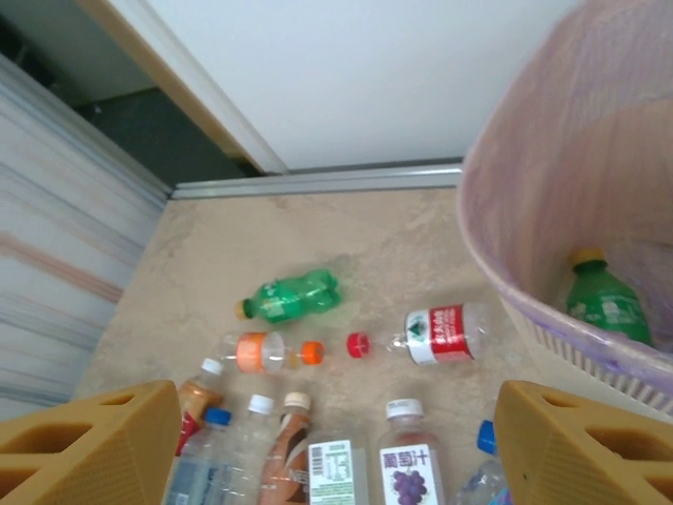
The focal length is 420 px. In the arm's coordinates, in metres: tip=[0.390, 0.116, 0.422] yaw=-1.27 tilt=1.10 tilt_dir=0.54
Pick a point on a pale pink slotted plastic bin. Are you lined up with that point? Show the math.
Pale pink slotted plastic bin: at (569, 167)
Where the gripper would land if it went straight down: (510, 491)
Offset right in the picture ≈ 0.110 m
Offset up in the picture ≈ 0.221 m
Picture right, in the arm's axes = (cos(yaw), sin(yaw)) = (cos(-1.27), sin(-1.27)) = (0.296, -0.955)
Picture up, in the arm's axes = (-sin(yaw), cos(yaw)) = (0.955, 0.296)
Move = offset right · picture right + offset up · picture up = 0.110 · (0.296, -0.955) + 0.221 · (0.955, 0.296) = (0.244, -0.040) m
Goal = tip + move = (0.390, 0.116) + (0.244, -0.040) = (0.634, 0.076) m
Distance to move = √(0.244² + (-0.040)²) = 0.247 m
Lined up (within 0.02 m)? 0.247 ≥ 0.02, so no
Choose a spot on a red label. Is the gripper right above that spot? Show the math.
Red label: at (447, 334)
Where the gripper would land if it went straight down: (510, 491)
Offset right in the picture ≈ -0.027 m
Offset up in the picture ≈ 0.142 m
Picture right, in the arm's axes = (cos(yaw), sin(yaw)) = (cos(-1.27), sin(-1.27)) = (0.296, -0.955)
Picture up, in the arm's axes = (-sin(yaw), cos(yaw)) = (0.955, 0.296)
Move = offset right · picture right + offset up · picture up = -0.027 · (0.296, -0.955) + 0.142 · (0.955, 0.296) = (0.128, 0.068) m
Goal = tip + move = (0.390, 0.116) + (0.128, 0.068) = (0.518, 0.184) m
Distance to move = √(0.128² + 0.068²) = 0.145 m
Lined up (within 0.02 m)? 0.145 ≥ 0.02, so no
